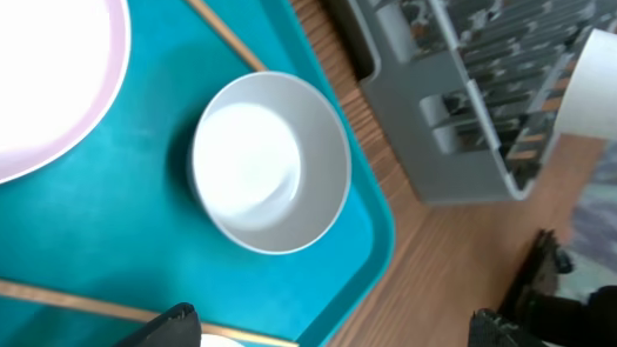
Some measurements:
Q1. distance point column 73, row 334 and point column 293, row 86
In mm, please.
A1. Around 206 millimeters

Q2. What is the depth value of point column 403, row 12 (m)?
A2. Around 0.312 meters

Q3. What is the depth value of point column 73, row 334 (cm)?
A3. Around 22.6 centimeters

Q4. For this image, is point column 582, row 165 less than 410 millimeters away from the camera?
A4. No

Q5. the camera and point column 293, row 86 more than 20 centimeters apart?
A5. Yes

